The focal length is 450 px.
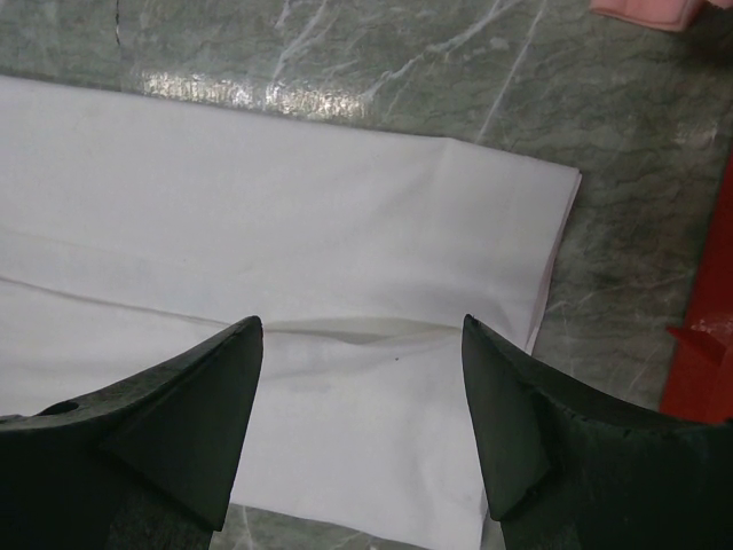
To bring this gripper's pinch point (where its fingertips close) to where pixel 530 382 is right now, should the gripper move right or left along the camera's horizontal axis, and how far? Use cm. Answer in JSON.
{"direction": "right", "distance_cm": 3.6}

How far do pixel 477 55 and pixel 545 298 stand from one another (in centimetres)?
12.8

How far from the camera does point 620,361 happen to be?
24.3cm

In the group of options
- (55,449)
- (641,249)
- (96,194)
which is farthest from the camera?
(96,194)

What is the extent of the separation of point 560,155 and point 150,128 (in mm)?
217

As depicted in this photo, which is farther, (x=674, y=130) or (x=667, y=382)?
(x=667, y=382)

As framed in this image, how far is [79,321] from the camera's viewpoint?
0.931 ft

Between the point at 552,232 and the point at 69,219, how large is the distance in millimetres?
276

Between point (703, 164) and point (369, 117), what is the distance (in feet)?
0.537

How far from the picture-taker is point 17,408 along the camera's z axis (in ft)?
1.020

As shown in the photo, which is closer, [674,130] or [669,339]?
[674,130]

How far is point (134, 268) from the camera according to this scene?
268 mm

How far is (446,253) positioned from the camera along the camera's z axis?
0.241 m

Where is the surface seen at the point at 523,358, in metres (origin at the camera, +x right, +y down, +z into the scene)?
(0.035, 0.020, 0.105)

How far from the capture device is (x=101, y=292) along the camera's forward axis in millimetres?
276

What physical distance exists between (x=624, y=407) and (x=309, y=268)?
196mm

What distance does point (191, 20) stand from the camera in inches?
9.03

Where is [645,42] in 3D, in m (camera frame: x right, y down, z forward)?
(0.124, -0.105, 0.204)

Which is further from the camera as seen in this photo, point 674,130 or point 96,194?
point 96,194

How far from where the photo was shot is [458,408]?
0.859 ft

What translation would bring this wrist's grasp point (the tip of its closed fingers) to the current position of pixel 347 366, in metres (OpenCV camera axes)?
(-0.011, 0.036, 0.116)

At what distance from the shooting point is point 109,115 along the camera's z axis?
0.247 meters

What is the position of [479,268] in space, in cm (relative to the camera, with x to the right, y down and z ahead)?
(5.5, -0.2, 24.1)

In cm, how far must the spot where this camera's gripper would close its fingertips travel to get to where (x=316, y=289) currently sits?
11.1

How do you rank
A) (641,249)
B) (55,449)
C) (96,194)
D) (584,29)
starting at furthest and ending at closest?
(96,194), (641,249), (584,29), (55,449)

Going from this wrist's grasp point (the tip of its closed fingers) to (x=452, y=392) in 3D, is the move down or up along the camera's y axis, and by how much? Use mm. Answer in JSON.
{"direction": "down", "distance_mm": 51}

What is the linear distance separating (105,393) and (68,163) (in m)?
0.230
